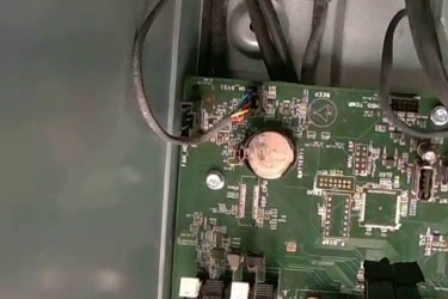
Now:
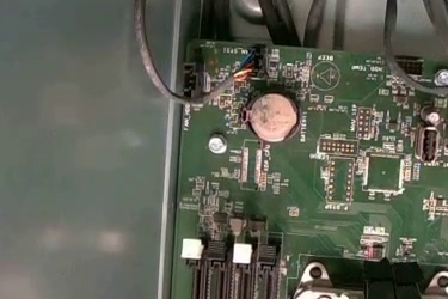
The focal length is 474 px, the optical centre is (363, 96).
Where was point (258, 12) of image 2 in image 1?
[255, 47]
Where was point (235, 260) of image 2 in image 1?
[233, 298]
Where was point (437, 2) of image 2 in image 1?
[431, 58]
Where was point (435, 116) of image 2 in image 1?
[431, 155]
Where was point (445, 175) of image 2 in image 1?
[441, 210]
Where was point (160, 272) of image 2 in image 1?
out of view
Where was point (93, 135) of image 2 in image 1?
[90, 187]
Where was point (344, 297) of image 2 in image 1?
out of view
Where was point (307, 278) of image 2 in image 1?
out of view
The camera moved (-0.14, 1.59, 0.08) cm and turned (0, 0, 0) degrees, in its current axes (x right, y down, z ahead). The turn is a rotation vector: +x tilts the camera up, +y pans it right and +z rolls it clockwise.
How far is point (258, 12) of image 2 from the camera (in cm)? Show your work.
Match in image 1: (255, 47)
Lens distortion: small
Corrected for the turn = (255, 47) rotated by (0, 0, 0) degrees = (255, 47)
Disparity in y = 47 - 12 = 35 px
Pixels from centre = 47 - 96 = -49 px
Depth = (focal length * move down - pixels from centre * move ahead) / disparity = (474 * 1.59 - (-49) * 0.08) / 35 = (753.66 - (-3.92)) / 35 = 757.58 / 35 = 21.6 cm
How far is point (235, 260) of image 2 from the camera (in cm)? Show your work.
Match in image 1: (233, 298)
Lens distortion: small
Corrected for the turn = (233, 298) rotated by (0, 0, 0) degrees = (233, 298)
Disparity in y = 298 - 260 = 38 px
Pixels from centre = 298 - 96 = 202 px
Depth = (focal length * move down - pixels from centre * move ahead) / disparity = (474 * 1.59 - 202 * 0.08) / 38 = (753.66 - 16.16) / 38 = 737.5 / 38 = 19.4 cm
